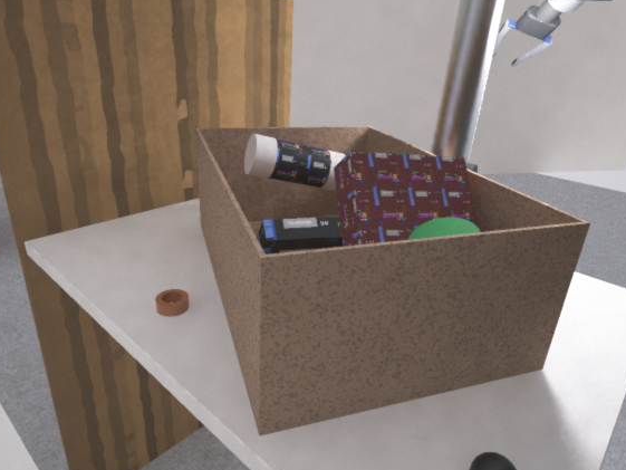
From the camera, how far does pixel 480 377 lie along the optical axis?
0.578 metres

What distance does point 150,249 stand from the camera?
2.895 ft

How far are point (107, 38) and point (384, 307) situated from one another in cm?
78.9

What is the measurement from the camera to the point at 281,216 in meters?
1.054

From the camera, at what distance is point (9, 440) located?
0.237m

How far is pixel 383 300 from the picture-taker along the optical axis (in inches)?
18.47

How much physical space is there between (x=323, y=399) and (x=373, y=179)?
300mm

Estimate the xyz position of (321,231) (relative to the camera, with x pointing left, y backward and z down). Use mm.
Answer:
(-15, -748, -6)

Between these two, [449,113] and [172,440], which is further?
[172,440]

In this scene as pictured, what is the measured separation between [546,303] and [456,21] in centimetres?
56.2

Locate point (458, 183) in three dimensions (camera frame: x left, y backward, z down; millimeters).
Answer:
(-221, -675, -78)

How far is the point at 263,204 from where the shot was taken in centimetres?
102.7

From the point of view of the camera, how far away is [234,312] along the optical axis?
590mm

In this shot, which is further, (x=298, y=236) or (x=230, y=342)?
(x=298, y=236)

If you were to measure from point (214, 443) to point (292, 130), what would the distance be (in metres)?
1.032

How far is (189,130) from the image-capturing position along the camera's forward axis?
1081 millimetres

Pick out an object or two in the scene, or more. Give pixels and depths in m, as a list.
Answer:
- bottle (290, 162): 0.815 m
- box (299, 235): 0.734 m
